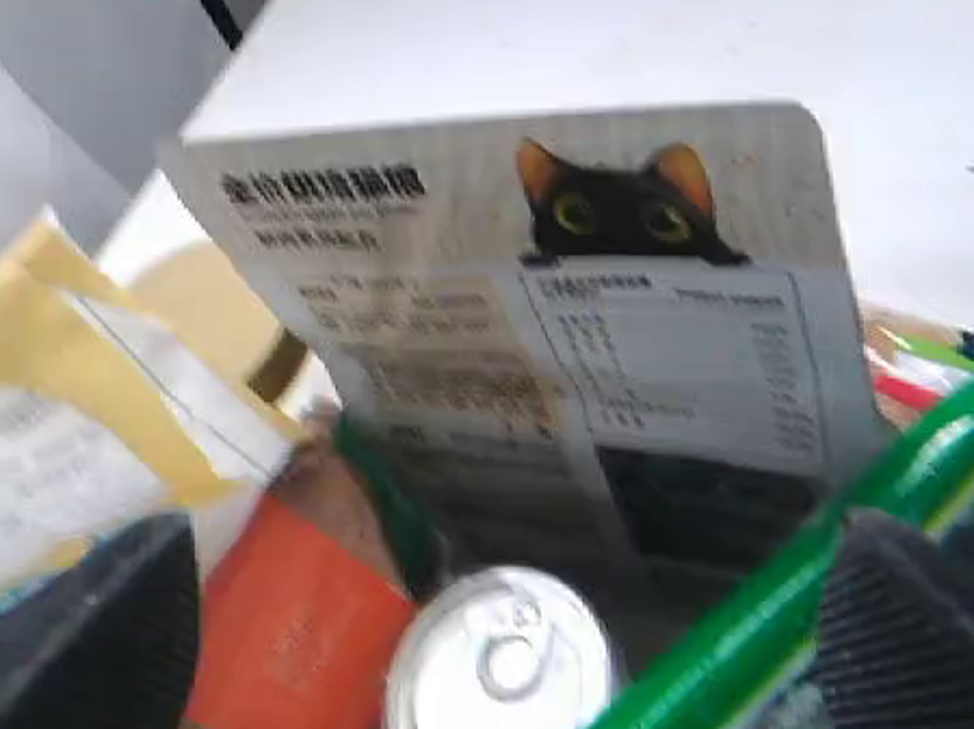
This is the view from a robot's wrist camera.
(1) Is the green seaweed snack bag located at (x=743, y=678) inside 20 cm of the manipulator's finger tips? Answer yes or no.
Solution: Yes.
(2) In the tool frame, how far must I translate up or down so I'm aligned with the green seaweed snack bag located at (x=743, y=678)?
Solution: 9.9 cm down.
